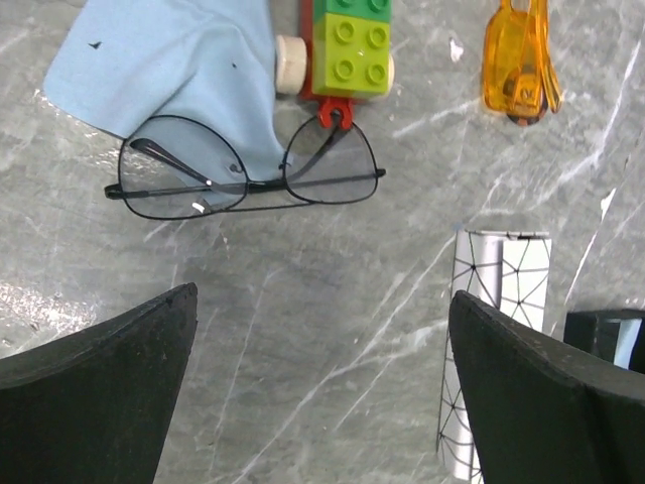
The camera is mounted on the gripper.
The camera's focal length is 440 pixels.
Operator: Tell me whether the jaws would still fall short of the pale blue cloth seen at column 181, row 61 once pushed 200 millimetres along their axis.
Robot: no
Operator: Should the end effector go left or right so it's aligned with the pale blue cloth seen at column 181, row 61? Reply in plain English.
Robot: For alignment with the pale blue cloth seen at column 181, row 61, the direction of travel is left.
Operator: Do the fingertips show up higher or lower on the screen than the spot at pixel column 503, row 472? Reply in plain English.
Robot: The fingertips are higher in the shot.
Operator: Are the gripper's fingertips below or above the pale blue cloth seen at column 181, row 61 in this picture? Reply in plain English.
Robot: In the picture, the gripper's fingertips are below the pale blue cloth seen at column 181, row 61.
